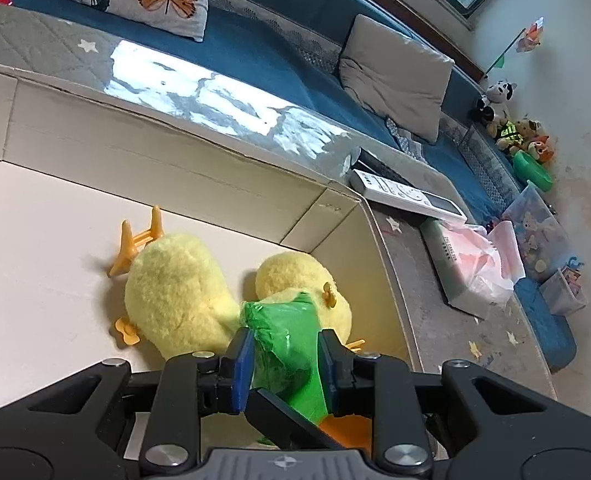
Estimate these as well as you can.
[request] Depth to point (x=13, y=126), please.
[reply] 195 millimeters
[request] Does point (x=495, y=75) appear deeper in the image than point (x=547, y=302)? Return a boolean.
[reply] true
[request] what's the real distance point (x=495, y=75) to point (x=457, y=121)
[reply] 561 millimeters
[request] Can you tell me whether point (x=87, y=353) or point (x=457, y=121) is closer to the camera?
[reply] point (x=87, y=353)
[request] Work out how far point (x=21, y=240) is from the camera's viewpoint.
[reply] 193 millimeters
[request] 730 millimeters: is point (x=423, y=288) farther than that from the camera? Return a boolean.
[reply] false
